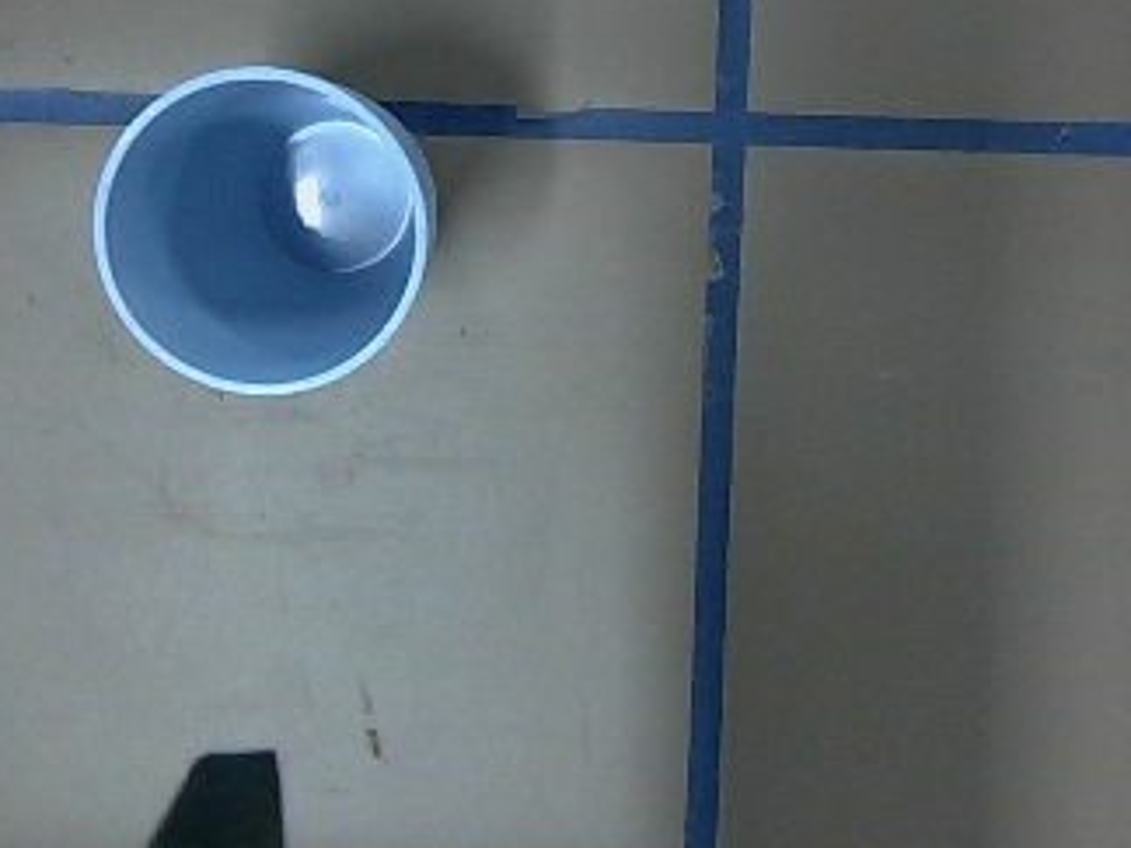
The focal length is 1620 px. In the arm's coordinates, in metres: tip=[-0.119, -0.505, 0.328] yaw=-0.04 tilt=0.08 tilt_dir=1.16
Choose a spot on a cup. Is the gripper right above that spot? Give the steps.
Cup: pixel (267, 197)
Where the gripper would land: (656, 361)
Offset right in the picture ≈ -0.115 m
Offset up in the picture ≈ 0.052 m
Picture right, in the arm's axes = (cos(yaw), sin(yaw)) = (cos(-0.04), sin(-0.04)) = (0.999, -0.040)
Picture up, in the arm's axes = (-sin(yaw), cos(yaw)) = (0.040, 0.999)
Move = offset right * picture right + offset up * picture up = -0.115 * (0.999, -0.040) + 0.052 * (0.040, 0.999) = (-0.113, 0.057) m
Goal = tip + move = (-0.119, -0.505) + (-0.113, 0.057) = (-0.232, -0.448) m
Length of the move = sqrt((-0.113)^2 + 0.057^2) = 0.127 m
Lined up (within 0.02 m)? 0.127 >= 0.02, so no
